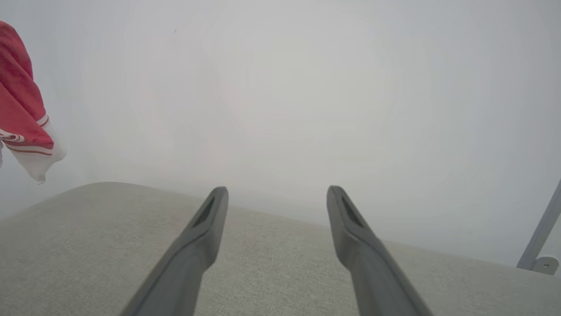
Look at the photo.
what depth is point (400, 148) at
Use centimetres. 47.9 centimetres
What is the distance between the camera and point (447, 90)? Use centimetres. 42.5 centimetres
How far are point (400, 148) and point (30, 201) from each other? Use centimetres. 115.1 centimetres
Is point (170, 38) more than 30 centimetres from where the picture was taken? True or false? True
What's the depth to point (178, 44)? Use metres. 0.555 metres
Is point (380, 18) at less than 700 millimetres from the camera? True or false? True
